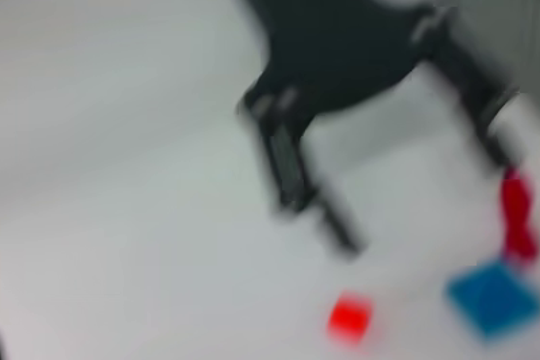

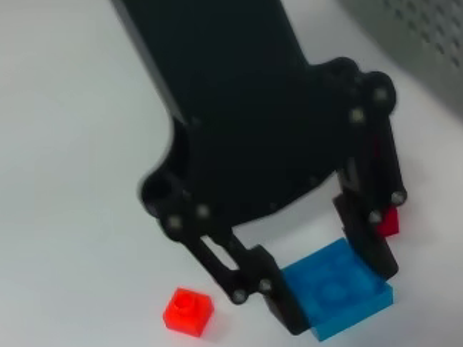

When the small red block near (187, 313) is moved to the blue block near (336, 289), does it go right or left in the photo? right
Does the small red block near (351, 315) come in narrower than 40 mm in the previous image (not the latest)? Yes
